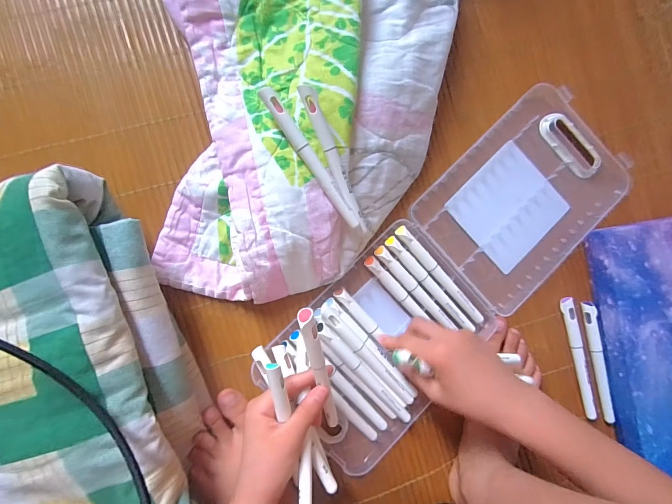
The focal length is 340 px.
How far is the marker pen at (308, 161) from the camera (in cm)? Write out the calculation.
Edges: (262, 87), (354, 227)
Physical size across the line of sight: about 13.8 cm
Size in pixels = sqrt((354 - 262)^2 + (227 - 87)^2) = 168 px
Distance from the camera = focal length * physical size / size in pixels = 340 * 13.8 / 168 = 27.9 cm
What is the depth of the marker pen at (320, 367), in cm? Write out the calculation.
Edges: (303, 307), (331, 428)
Physical size across the line of sight: about 10.0 cm
Size in pixels = sqrt((331 - 303)^2 + (428 - 307)^2) = 124 px
Distance from the camera = focal length * physical size / size in pixels = 340 * 10.0 / 124 = 27.4 cm
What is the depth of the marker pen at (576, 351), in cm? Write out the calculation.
Edges: (565, 297), (594, 421)
Physical size across the line of sight: about 13.7 cm
Size in pixels = sqrt((594 - 565)^2 + (421 - 297)^2) = 127 px
Distance from the camera = focal length * physical size / size in pixels = 340 * 13.7 / 127 = 36.7 cm
